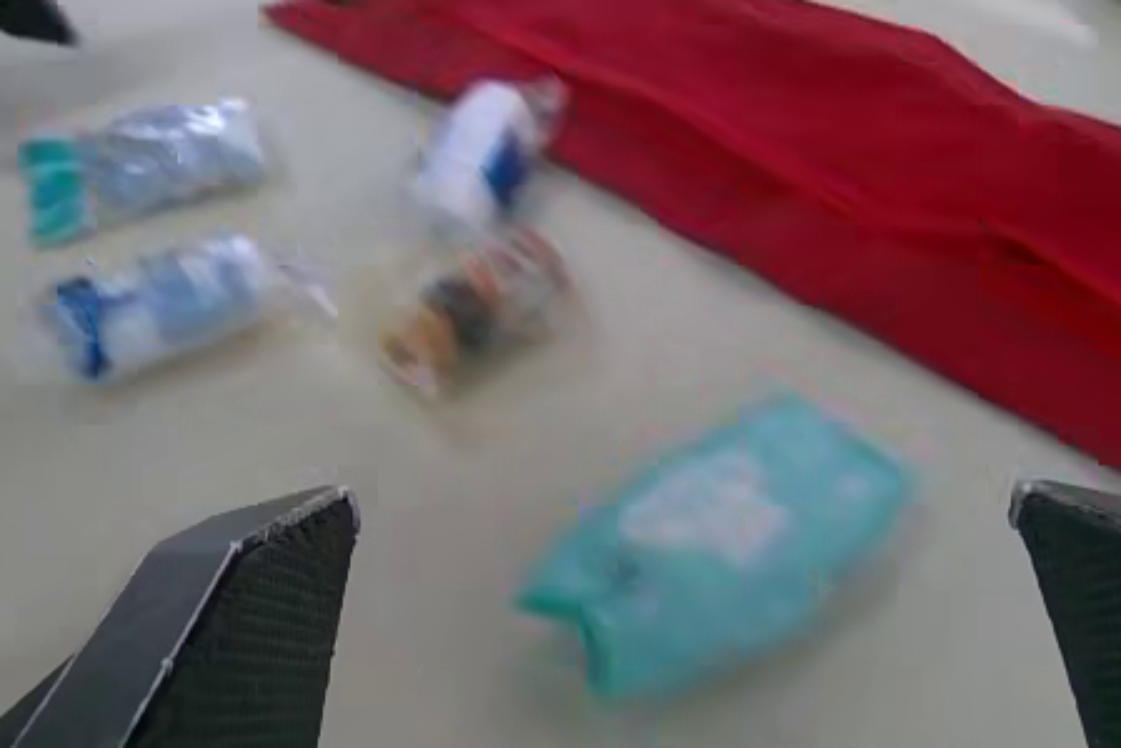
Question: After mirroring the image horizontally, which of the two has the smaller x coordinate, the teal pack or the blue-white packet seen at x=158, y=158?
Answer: the teal pack

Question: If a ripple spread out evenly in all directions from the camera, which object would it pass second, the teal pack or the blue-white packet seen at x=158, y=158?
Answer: the blue-white packet

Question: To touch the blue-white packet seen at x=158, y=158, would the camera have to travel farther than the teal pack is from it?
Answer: yes

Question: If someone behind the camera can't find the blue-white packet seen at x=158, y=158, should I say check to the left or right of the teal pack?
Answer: left

